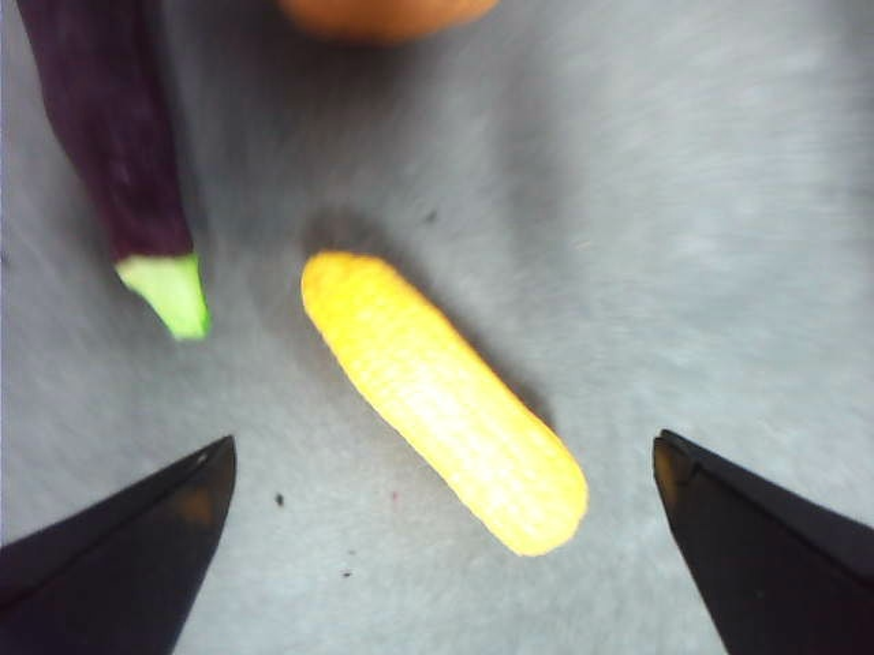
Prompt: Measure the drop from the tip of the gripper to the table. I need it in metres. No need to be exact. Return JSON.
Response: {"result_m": 0.11}

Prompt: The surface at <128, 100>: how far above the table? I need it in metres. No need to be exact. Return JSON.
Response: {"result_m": 0.03}

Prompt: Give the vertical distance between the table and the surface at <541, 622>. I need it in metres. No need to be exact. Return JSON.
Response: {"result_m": 0.00}

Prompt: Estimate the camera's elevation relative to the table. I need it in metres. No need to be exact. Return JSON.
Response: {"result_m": 0.24}

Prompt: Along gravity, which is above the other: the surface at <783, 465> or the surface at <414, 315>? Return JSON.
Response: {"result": "surface at <414, 315>"}

